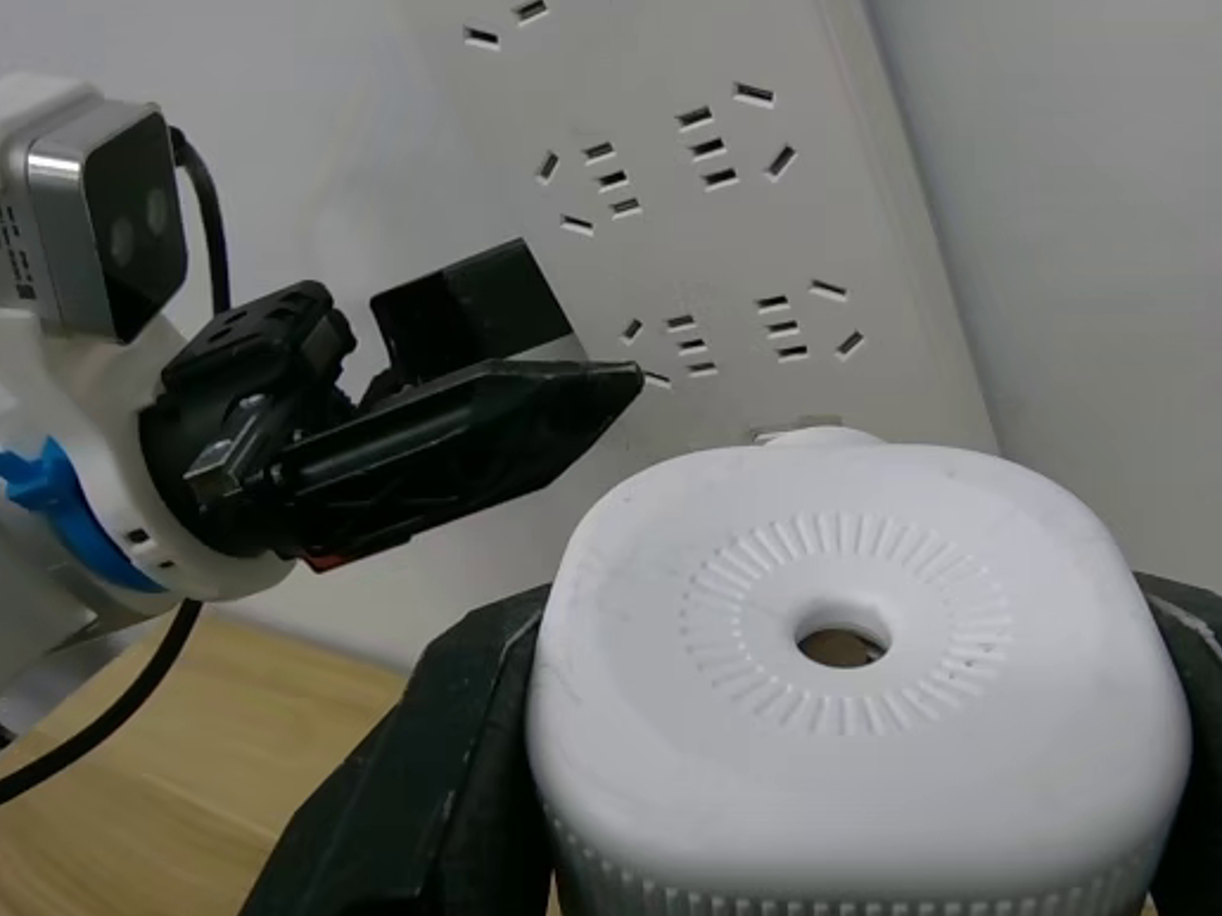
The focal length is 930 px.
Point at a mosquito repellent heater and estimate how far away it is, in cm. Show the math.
Pixel: (857, 715)
Endpoints: (532, 753), (1187, 753)
Span in pixels = 1187 - 532 = 655 px
Real span ≈ 5.0 cm
Distance from the camera = focal length * real span / span in pixels = 930 * 5.0 / 655 = 7.1 cm
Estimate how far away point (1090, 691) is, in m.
0.072
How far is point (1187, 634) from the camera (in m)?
0.079
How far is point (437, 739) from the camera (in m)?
0.069
